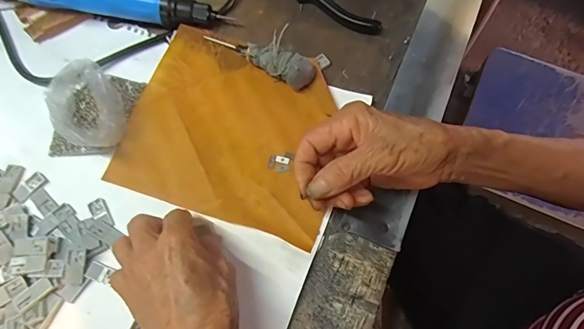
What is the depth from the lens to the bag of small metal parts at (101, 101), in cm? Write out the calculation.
Edge pixels: (45, 92), (141, 92)
True span across the view ≈ 8.7 cm
Apparent span = 141 − 45 = 96 px
Focal length ≈ 390 px
Depth = focal length × true span / apparent span = 390 × 8.7 / 96 = 35.3 cm
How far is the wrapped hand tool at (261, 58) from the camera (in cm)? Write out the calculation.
Edge pixels: (204, 36), (300, 90)
True span across the view ≈ 10.6 cm
Apparent span = √((300 − 204)² + (90 − 36)²) = 110 px
Depth = focal length × true span / apparent span = 390 × 10.6 / 110 = 37.6 cm
